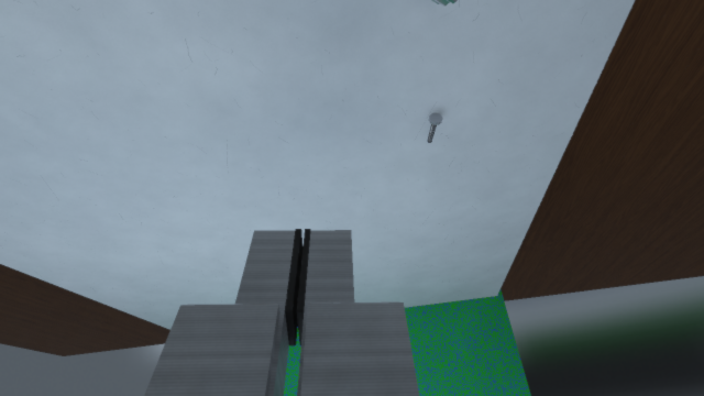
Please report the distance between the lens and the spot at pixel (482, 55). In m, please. About 0.301m.
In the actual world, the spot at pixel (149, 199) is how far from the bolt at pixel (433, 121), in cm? About 31.7cm.
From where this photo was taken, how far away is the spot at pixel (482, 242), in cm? About 60.6cm.
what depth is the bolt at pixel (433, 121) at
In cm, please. About 34.6cm.
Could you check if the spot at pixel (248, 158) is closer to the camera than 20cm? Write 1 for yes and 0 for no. 0
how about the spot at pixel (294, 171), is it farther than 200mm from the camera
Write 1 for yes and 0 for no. 1
